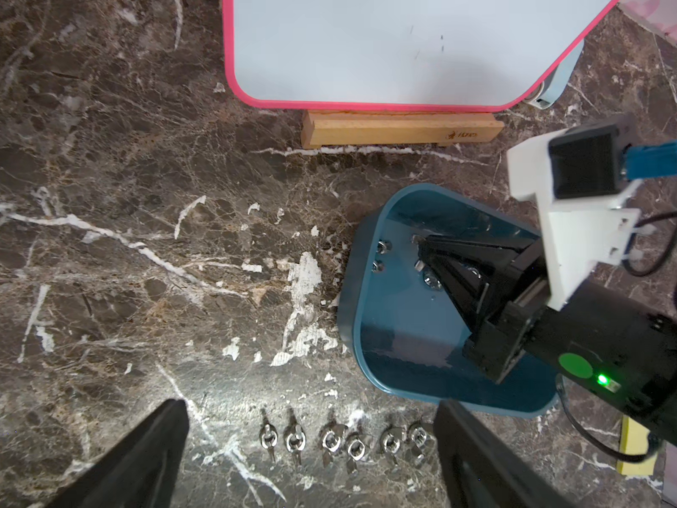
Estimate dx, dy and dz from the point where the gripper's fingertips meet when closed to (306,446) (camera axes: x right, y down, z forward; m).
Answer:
(-0.022, 0.123, 0.176)

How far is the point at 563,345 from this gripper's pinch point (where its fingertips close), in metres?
0.17

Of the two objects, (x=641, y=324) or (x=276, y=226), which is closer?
(x=641, y=324)

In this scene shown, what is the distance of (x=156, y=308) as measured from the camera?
0.723 feet

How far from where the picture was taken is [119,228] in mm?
210

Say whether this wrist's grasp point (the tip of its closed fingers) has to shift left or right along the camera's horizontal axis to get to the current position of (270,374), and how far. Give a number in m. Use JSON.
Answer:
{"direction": "left", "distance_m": 0.054}

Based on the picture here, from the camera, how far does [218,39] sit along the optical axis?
240 millimetres

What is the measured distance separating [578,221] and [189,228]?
26.4cm

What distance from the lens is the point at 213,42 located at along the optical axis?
239 millimetres

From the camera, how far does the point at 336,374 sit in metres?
0.28

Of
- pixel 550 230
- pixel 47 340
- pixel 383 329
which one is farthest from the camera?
pixel 383 329

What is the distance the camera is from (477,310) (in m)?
0.23

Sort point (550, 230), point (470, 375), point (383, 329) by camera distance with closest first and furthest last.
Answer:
1. point (550, 230)
2. point (383, 329)
3. point (470, 375)

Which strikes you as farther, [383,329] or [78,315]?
[383,329]

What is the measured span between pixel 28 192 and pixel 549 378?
489mm

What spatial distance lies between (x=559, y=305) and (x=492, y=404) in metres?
0.14

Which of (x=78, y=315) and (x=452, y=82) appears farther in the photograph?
(x=452, y=82)

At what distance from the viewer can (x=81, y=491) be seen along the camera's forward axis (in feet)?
0.18

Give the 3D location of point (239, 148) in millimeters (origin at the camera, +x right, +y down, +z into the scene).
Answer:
(-90, -88, 247)

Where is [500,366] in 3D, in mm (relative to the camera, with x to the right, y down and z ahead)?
(103, 68, 195)

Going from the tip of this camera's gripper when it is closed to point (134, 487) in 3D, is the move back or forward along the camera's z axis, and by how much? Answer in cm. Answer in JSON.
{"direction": "back", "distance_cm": 3.0}

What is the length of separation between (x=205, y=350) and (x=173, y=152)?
0.16 m

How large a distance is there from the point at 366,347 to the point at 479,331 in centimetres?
11.9

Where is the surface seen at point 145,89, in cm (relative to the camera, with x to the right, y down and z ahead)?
(-15.9, -12.7, 21.8)

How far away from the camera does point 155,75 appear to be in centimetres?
22.1

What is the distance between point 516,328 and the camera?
18.0 centimetres

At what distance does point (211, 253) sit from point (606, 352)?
0.27 meters
